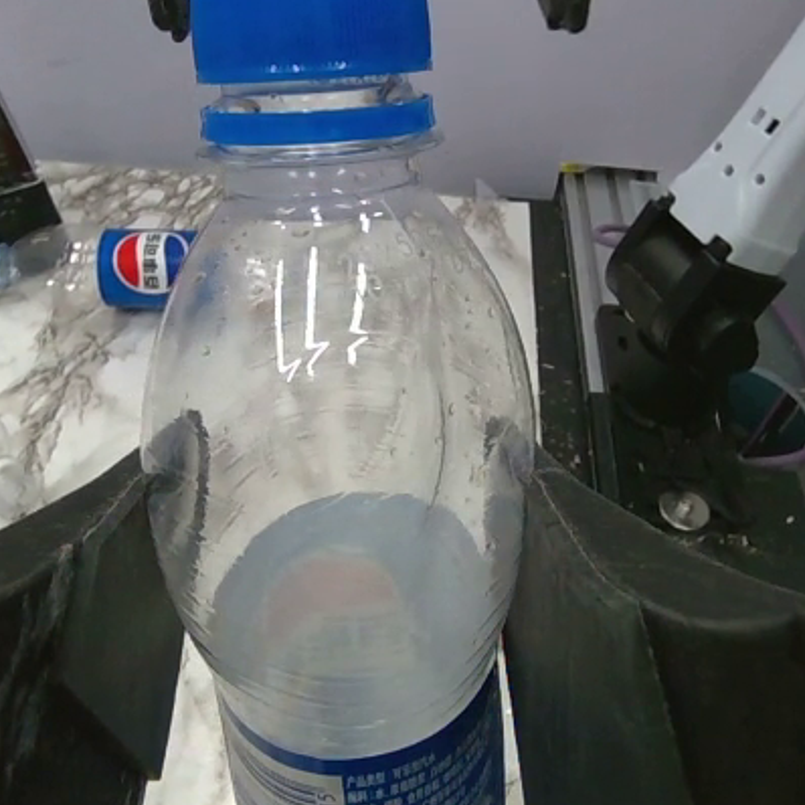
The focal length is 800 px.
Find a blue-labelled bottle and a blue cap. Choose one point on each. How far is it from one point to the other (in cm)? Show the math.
Blue-labelled bottle: at (338, 419), depth ≈ 9.4 cm
Blue cap: at (306, 19), depth ≈ 8.5 cm
Offset across the image ≈ 4.4 cm
Depth offset = 9.4 - 8.5 = 0.9 cm
Total distance = sqrt(offset across the image^2 + depth offset^2) = sqrt(4.4^2 + 0.9^2) = 4.5 cm
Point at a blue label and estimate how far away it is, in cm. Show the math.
Location: (140, 261)
Edges: (146, 231), (146, 308)
Span in pixels = 308 - 231 = 77 px
True span ≈ 5.5 cm
Depth = focal length * true span / span in pixels = 800 * 5.5 / 77 = 57.1 cm
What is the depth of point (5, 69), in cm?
74.4
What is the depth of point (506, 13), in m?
0.660
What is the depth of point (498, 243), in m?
0.682
